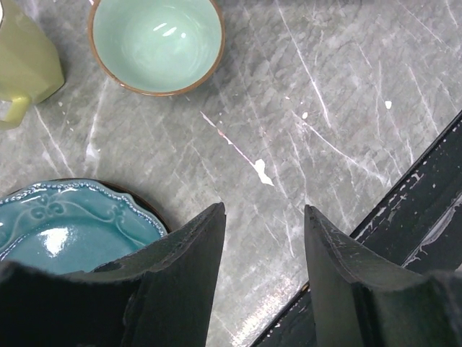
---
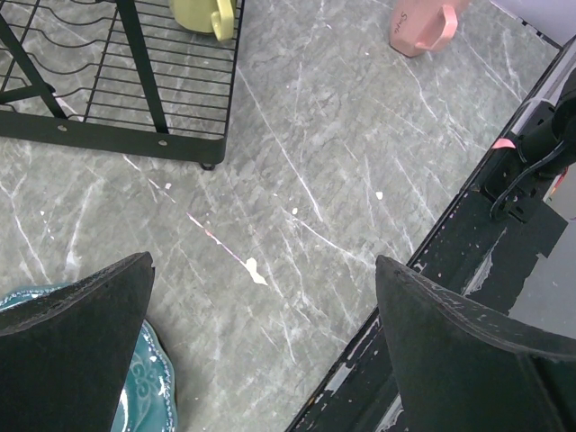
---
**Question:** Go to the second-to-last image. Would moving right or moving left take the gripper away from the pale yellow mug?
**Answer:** right

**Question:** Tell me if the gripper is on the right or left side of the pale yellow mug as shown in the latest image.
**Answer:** right

